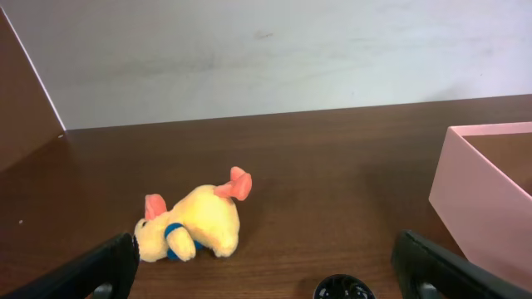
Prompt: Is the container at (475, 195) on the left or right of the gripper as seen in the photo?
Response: right

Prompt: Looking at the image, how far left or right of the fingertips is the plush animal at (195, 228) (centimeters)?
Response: left 7.5 cm

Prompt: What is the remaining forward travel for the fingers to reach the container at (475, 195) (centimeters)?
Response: 12.6 cm

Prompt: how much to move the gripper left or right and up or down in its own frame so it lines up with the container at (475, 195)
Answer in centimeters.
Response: right 18.6 cm / down 6.9 cm

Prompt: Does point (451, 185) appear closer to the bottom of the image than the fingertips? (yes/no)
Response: no

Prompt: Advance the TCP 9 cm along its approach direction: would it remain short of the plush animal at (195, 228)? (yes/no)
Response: yes

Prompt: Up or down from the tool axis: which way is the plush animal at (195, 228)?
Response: down

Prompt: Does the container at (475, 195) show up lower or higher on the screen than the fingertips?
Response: higher

